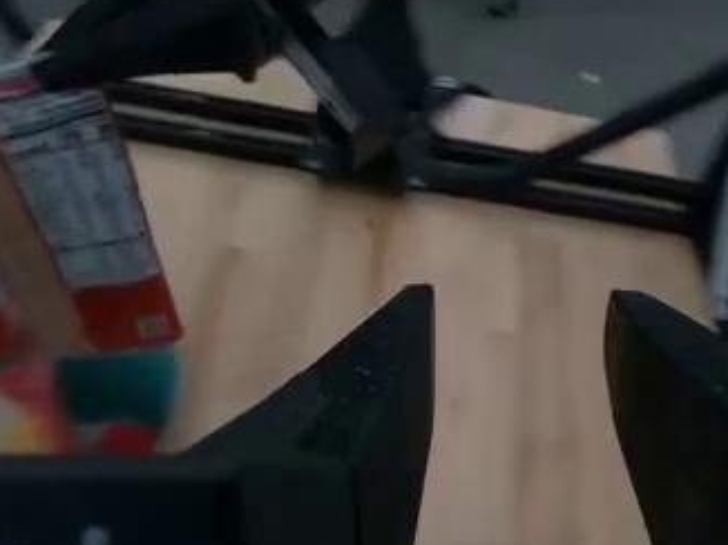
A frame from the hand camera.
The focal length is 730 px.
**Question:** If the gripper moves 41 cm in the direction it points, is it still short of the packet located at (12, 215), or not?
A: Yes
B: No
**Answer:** B

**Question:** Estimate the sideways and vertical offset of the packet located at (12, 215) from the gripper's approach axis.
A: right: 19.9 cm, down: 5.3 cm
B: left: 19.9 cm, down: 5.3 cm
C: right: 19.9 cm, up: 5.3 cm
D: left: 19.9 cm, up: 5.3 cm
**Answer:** B

